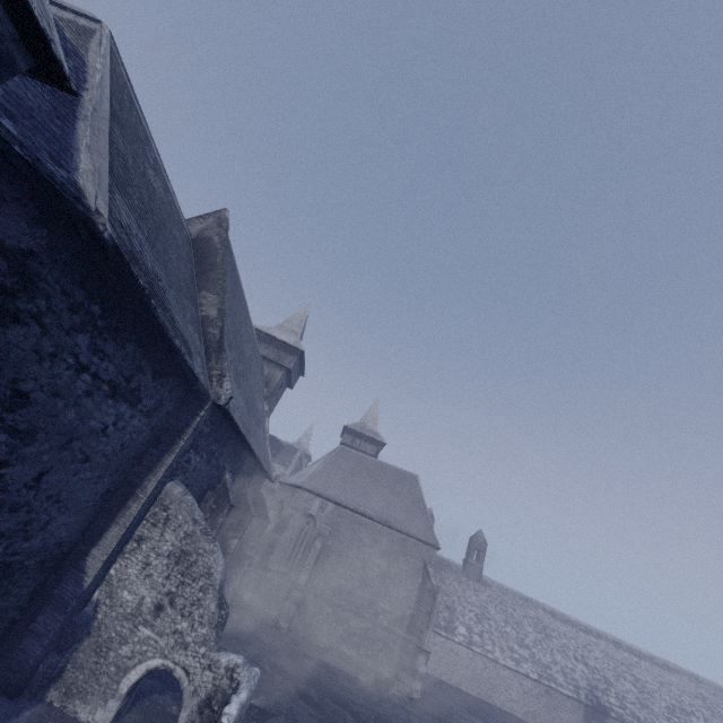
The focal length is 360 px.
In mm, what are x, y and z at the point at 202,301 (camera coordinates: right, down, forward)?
(-5156, -1963, 11742)

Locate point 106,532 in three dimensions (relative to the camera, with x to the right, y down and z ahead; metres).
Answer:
(-6.00, 4.03, 8.52)

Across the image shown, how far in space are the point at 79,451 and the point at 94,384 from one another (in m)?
1.46

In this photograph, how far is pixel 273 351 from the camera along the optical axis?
24984mm

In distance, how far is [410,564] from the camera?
22812mm

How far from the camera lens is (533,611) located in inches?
1447

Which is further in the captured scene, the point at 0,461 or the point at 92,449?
the point at 92,449

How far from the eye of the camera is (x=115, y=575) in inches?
340

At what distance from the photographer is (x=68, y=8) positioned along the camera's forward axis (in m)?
6.62

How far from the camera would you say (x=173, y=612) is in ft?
27.3

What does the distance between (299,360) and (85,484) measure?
62.1 feet

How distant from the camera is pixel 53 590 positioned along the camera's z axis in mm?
7945

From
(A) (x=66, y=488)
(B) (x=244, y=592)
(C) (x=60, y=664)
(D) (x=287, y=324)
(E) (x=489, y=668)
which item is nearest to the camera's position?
(A) (x=66, y=488)

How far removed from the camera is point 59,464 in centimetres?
666

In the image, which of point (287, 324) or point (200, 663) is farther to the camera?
point (287, 324)

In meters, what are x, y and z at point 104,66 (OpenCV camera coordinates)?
(-4.86, -5.58, 6.83)

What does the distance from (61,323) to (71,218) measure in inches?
62.8

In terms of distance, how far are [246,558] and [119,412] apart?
631 inches

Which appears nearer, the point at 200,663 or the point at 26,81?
the point at 26,81

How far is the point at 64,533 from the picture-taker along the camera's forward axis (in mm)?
7738

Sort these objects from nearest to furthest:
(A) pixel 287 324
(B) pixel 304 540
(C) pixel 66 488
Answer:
(C) pixel 66 488, (B) pixel 304 540, (A) pixel 287 324

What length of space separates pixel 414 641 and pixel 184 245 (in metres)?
23.0

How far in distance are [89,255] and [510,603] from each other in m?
44.7
